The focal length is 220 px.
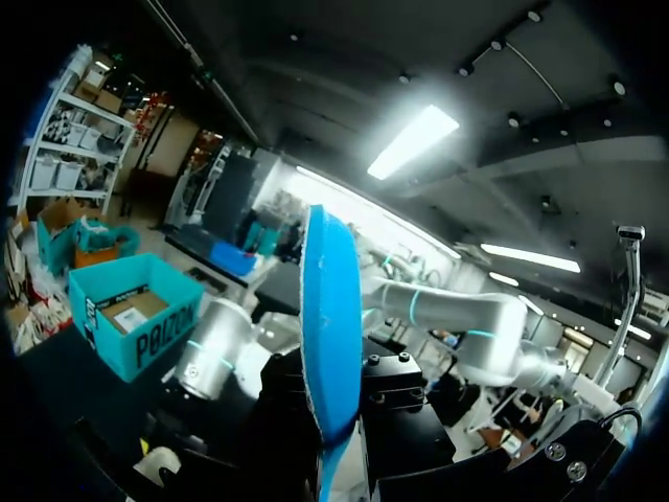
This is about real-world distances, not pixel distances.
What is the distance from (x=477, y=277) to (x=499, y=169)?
157.36 inches

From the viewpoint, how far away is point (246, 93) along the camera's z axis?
2797mm

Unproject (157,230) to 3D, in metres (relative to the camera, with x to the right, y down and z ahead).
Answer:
(-3.430, -0.491, 3.056)

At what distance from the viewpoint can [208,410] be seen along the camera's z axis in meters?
0.375

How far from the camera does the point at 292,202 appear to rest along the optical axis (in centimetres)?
453.9

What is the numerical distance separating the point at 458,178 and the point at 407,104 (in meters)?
1.291

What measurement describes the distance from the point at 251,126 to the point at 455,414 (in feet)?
18.205

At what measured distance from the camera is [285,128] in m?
4.181

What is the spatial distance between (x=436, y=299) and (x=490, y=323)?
0.152 meters

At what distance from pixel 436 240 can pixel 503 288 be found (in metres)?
2.801

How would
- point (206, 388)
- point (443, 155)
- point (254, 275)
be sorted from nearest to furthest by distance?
point (206, 388) → point (254, 275) → point (443, 155)

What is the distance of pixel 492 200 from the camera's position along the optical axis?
284.7 cm

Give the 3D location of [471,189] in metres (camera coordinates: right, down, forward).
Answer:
(2.115, -1.081, 3.002)

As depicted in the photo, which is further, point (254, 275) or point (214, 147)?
point (214, 147)

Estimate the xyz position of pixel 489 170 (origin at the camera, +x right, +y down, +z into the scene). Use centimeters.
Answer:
(173.2, -99.9, 200.5)

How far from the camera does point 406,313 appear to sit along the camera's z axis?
0.527 m

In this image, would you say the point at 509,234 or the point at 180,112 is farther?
the point at 509,234

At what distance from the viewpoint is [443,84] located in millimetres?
1489

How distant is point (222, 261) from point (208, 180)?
9.927 ft

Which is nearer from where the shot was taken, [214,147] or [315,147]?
[214,147]

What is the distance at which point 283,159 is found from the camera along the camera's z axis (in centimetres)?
457.8

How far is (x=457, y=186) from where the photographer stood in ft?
10.524

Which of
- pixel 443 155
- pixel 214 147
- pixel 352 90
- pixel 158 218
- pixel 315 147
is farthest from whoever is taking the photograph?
pixel 315 147
